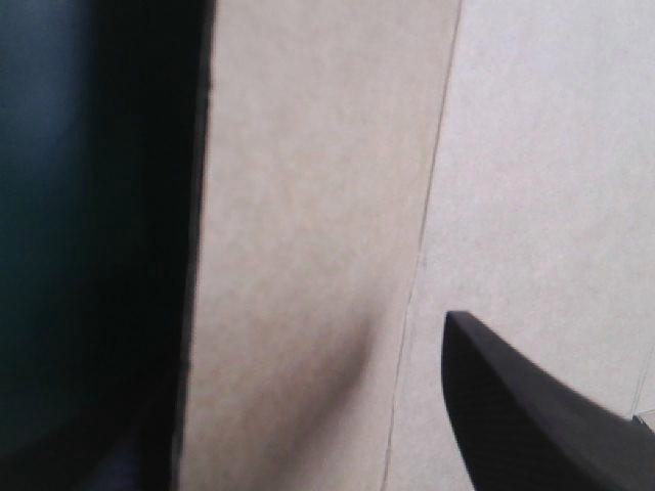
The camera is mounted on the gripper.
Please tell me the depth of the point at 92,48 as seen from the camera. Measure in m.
0.098 meters
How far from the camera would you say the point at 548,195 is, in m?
0.197 meters
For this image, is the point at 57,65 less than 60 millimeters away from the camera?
No
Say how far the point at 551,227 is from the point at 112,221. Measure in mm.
166 millimeters
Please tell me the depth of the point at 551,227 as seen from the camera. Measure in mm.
203 millimeters
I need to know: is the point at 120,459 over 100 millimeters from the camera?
No
